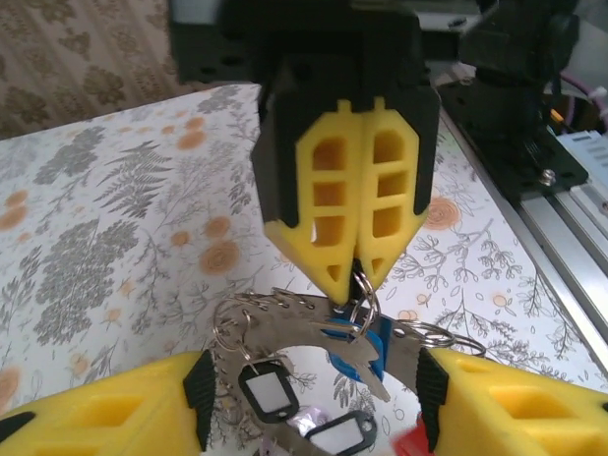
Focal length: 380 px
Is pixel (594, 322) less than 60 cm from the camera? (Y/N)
Y
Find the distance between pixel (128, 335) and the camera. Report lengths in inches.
The camera is 12.7 in from pixel (128, 335).
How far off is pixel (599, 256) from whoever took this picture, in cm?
It's roughly 28.4 cm from the lens.
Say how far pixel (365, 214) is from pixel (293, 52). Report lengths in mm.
About 52 mm apart.
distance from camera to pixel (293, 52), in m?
0.107 m, roughly.
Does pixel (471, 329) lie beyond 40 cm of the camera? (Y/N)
N
